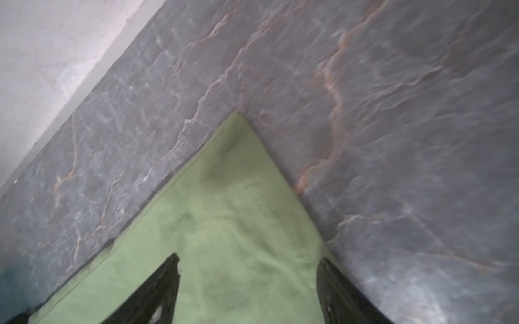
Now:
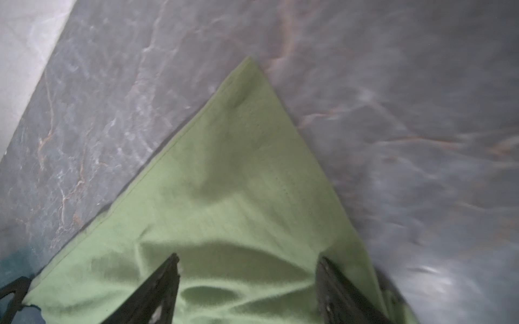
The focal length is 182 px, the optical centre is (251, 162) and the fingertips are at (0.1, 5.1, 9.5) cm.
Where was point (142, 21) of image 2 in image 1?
[186, 94]
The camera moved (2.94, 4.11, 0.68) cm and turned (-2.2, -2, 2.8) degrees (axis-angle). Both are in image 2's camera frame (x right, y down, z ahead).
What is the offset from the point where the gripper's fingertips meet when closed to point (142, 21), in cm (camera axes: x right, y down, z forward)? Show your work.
Match in image 1: (186, 94)
Lens distortion: small
Corrected for the turn = (186, 94) rotated by (2.2, 2, -2.8) degrees = (189, 90)
Shift in y = 90 - 21 = 69 px
Pixels from centre = 90 - 162 = -72 px
Depth = (focal length · move down - pixels from centre · move ahead) / shift = (182 · 4.11 - (-72) · 0.68) / 69 = (748.02 - (-48.96)) / 69 = 796.98 / 69 = 11.6 cm
Right of the camera ≈ -7.0 cm
Down from the camera ≈ -8.4 cm
Offset = (right, down, depth) - fingertips = (-7.0, -8.4, 11.6) - (0.1, 5.1, 9.5) = (-7.1, -13.5, 2.1) cm
Is that point where the fingertips would close? no
